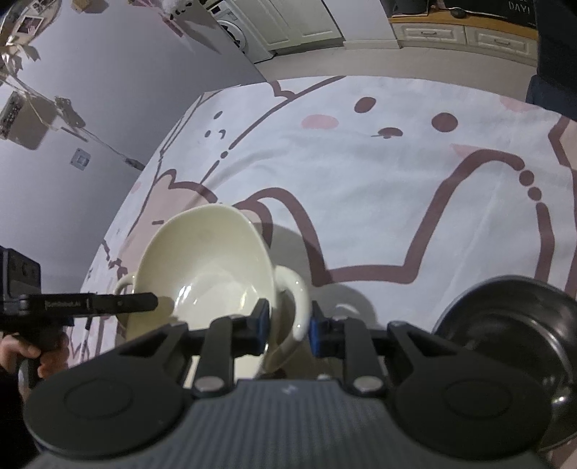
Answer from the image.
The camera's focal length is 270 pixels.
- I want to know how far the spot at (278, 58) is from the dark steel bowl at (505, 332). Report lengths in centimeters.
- Approx. 278.2 cm.
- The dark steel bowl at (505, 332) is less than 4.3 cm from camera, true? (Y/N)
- N.
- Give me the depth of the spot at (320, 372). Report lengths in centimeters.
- Approx. 15.8 cm.
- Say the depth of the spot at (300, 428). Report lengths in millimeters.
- Approx. 44 mm.
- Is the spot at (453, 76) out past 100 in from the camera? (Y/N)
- N.
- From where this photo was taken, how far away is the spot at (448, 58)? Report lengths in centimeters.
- Approx. 111.5 cm.
